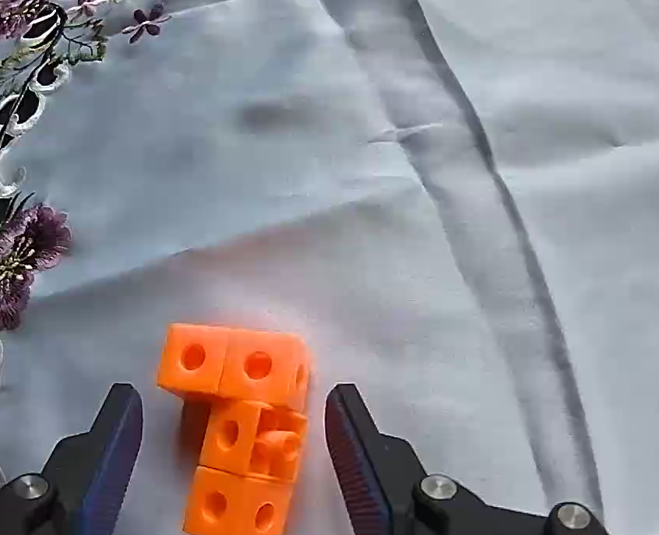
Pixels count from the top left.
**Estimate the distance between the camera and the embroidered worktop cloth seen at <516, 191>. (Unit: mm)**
Depth: 163 millimeters.

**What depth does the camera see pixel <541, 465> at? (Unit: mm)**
126 millimeters, roughly.

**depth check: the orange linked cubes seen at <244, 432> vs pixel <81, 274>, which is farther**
That would be pixel <81, 274>.

